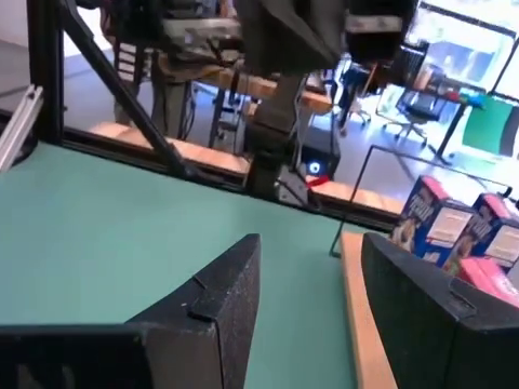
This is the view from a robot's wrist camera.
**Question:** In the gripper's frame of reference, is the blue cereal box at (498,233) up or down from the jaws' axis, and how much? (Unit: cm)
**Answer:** down by 12.9

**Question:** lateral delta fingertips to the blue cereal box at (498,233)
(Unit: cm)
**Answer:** right by 22.9

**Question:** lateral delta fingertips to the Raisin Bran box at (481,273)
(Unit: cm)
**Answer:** right by 14.8

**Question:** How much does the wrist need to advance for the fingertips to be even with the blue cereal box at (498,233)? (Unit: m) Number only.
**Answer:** 0.259

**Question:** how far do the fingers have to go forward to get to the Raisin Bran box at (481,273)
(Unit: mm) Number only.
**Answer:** 148

